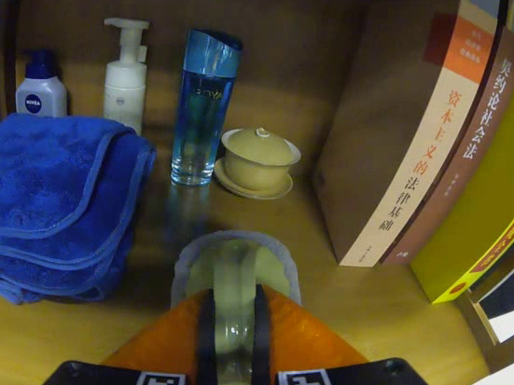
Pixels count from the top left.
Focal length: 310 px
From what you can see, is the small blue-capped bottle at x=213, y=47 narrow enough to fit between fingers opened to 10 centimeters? yes
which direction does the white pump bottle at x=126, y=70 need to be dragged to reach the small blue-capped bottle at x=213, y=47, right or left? right
